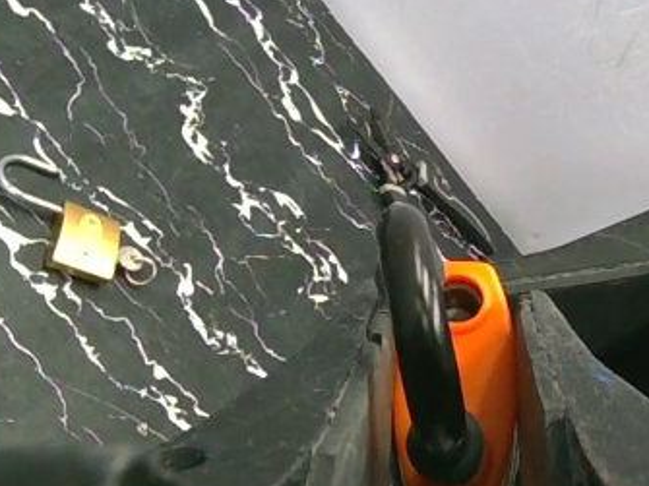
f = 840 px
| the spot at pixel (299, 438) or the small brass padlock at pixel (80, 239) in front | The spot at pixel (299, 438). |
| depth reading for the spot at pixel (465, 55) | 0.737 m. |
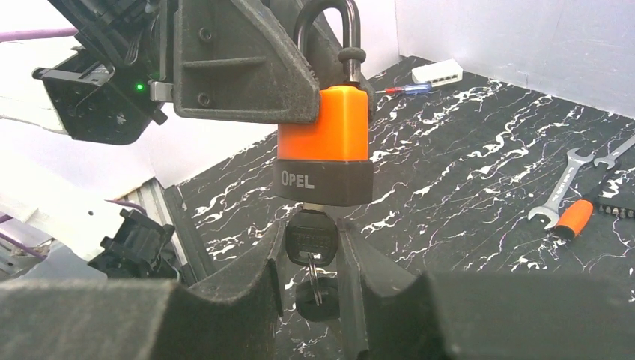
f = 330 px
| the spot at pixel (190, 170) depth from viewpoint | 0.748 m. |
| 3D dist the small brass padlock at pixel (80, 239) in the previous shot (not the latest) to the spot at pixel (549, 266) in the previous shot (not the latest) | 0.323 m. |
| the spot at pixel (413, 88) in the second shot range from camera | 0.749 m. |
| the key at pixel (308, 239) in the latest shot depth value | 0.129 m. |
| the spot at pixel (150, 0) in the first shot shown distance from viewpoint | 0.585 m. |
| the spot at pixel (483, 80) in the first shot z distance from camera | 0.740 m. |
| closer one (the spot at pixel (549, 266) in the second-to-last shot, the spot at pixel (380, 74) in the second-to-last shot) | The spot at pixel (549, 266) in the second-to-last shot. |
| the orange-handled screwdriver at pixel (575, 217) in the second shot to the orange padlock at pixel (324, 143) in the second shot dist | 0.446 m. |
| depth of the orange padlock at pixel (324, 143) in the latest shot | 0.115 m. |
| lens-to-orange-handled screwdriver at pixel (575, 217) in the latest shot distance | 0.412 m. |
